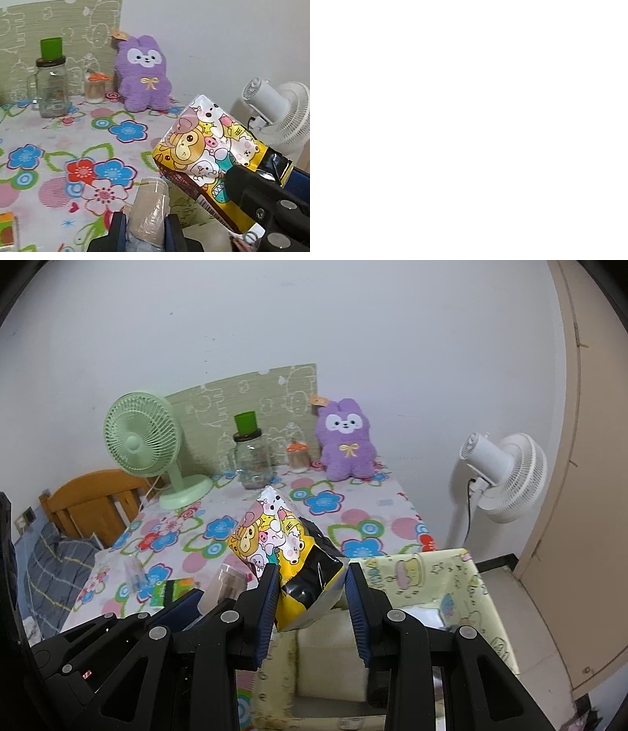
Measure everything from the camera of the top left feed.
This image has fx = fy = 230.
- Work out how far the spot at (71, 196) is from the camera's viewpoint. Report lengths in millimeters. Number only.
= 309
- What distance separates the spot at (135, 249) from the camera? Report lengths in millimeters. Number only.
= 97
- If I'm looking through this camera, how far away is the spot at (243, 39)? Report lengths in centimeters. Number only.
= 74.0
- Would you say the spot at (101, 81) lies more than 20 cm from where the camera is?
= Yes
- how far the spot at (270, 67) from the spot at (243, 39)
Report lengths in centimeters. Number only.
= 19.0
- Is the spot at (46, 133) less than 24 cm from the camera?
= No
